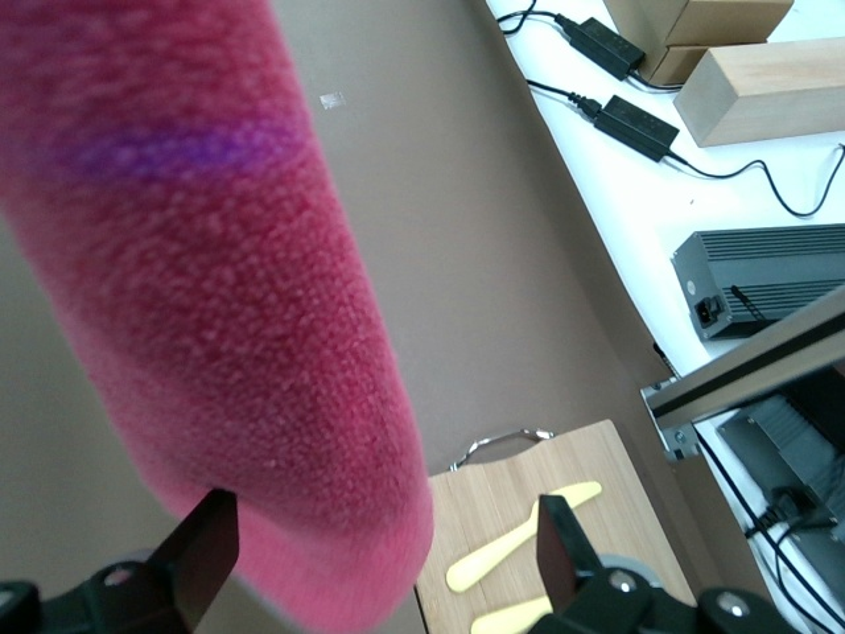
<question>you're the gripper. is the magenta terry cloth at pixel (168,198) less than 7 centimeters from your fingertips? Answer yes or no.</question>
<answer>no</answer>
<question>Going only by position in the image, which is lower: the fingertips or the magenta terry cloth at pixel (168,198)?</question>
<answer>the fingertips</answer>
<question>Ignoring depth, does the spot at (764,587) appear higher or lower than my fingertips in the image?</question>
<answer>lower</answer>
